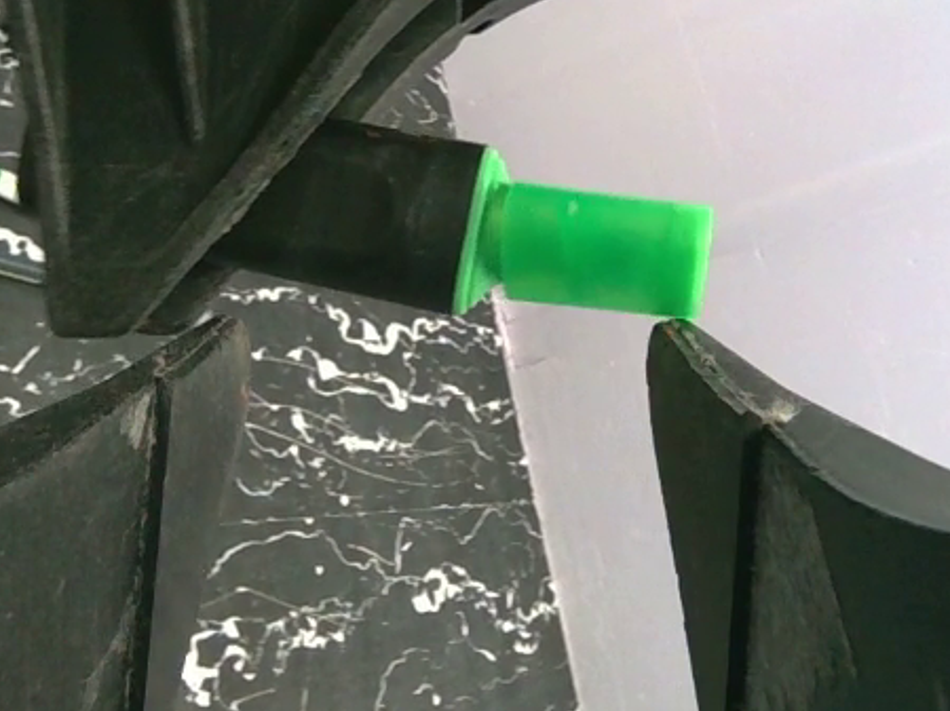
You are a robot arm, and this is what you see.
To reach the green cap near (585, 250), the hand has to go right.
